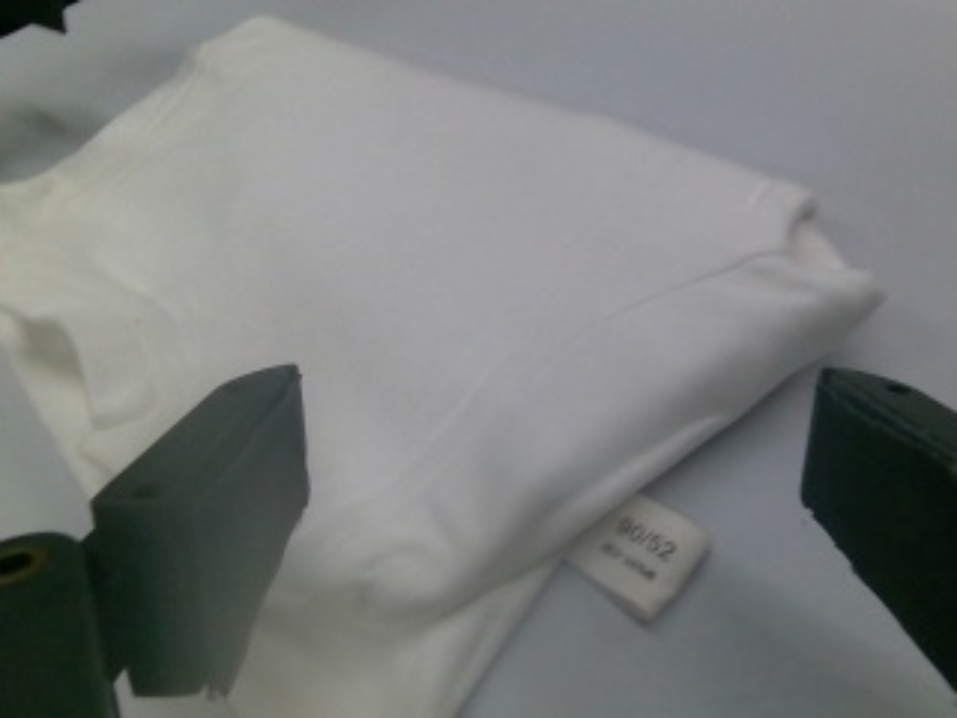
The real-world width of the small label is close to 21 millimetres.
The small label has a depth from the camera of 133 millimetres.
